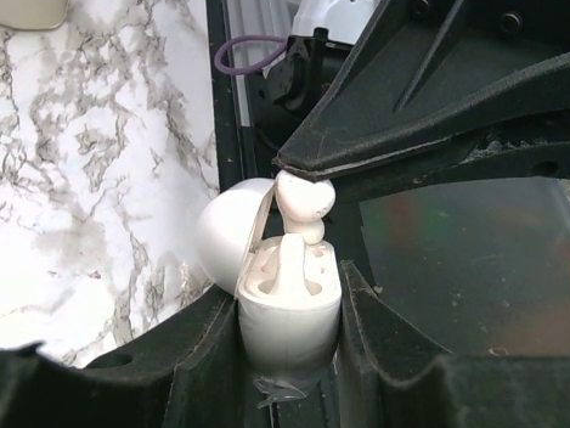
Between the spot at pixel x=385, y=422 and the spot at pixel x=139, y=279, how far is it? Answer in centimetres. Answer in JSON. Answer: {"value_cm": 38.0}
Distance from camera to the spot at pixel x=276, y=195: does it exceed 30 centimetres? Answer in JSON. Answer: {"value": false}
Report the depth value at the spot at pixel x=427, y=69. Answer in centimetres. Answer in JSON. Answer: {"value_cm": 13.9}
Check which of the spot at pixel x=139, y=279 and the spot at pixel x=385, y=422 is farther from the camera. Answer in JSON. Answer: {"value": "spot at pixel x=139, y=279"}
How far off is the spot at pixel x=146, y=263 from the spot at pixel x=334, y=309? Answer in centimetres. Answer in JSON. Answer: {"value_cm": 33.5}
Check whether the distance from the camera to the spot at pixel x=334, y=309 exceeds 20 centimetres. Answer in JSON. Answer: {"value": false}
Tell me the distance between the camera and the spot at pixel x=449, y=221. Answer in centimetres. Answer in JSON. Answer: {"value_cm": 57.4}
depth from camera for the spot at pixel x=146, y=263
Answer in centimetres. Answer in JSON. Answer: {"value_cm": 41.4}
